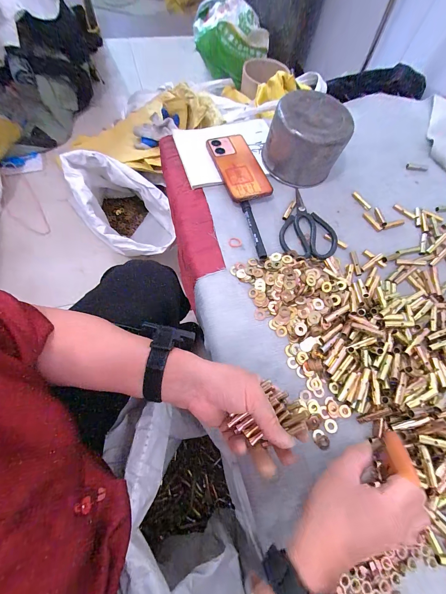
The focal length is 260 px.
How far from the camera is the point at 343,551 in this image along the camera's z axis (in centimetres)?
22.0

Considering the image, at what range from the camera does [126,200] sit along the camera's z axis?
90.2 centimetres

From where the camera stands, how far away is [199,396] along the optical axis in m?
0.281

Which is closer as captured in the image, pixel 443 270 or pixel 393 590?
pixel 393 590

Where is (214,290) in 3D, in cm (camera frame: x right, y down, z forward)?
(-1.3, -1.0, 39.9)

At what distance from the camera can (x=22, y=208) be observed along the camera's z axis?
2.885ft

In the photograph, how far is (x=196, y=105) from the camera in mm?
891

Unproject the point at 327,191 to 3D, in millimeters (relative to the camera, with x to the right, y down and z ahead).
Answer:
(192, -195, 480)

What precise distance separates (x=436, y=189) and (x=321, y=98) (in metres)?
0.281

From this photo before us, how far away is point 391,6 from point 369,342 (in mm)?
930

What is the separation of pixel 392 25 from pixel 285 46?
2.274 ft

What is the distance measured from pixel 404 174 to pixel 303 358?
0.423m

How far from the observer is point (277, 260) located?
41.7 centimetres

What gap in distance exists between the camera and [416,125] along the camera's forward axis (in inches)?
21.53

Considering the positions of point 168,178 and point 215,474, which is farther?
point 215,474

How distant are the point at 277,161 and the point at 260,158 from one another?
55 mm

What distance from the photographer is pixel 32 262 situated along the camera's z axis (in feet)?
2.755

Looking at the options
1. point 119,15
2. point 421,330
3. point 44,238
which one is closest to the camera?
point 421,330

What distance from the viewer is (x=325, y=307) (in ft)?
1.235

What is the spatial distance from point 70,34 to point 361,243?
0.985 meters

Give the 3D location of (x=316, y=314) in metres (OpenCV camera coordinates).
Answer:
(0.133, 0.025, 0.373)

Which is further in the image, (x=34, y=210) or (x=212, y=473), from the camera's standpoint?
(x=34, y=210)

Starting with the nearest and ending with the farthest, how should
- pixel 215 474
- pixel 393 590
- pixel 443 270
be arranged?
pixel 393 590
pixel 443 270
pixel 215 474
